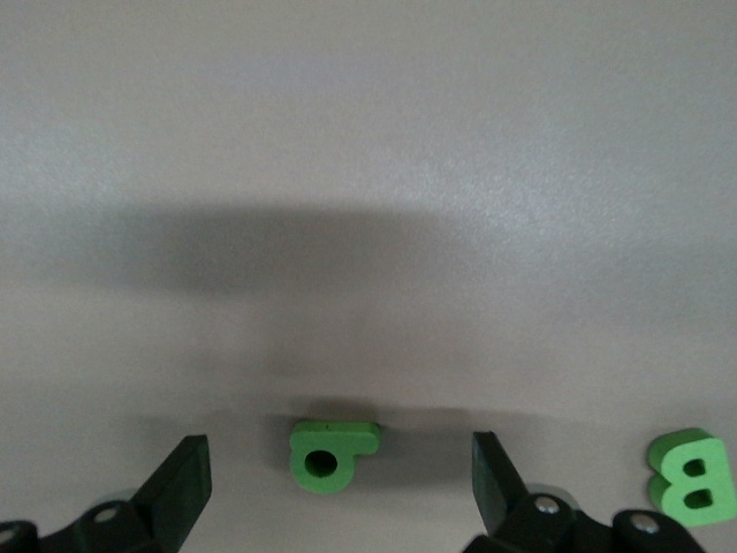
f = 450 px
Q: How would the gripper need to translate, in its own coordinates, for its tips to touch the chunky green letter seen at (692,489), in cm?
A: 12.3 cm right / 1.3 cm down / 1.2 cm back
